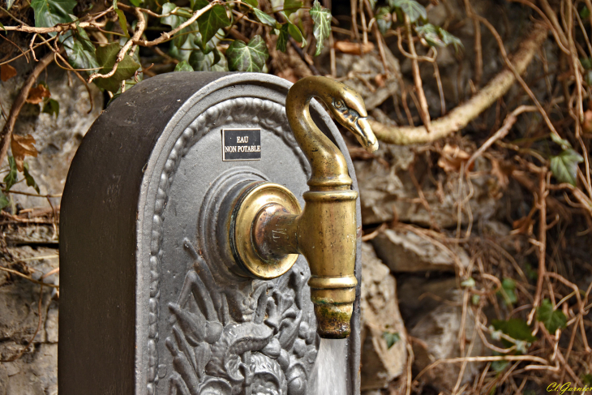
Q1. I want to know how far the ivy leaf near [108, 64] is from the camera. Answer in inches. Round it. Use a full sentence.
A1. The estimated depth of the ivy leaf near [108, 64] from the camera is 28 in.

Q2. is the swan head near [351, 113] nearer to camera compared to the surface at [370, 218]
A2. yes

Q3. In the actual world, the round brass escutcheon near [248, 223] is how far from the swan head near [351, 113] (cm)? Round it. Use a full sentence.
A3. distance from the round brass escutcheon near [248, 223] to the swan head near [351, 113] is roughly 11 cm

